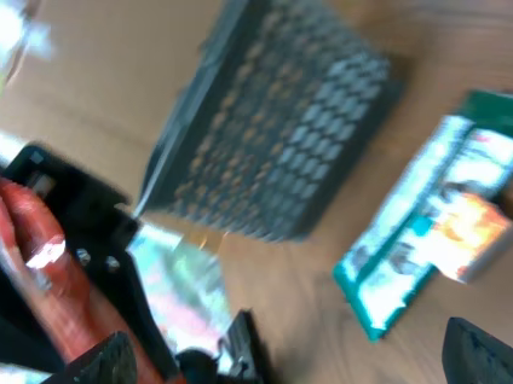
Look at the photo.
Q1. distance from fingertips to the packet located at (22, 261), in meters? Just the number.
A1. 0.108

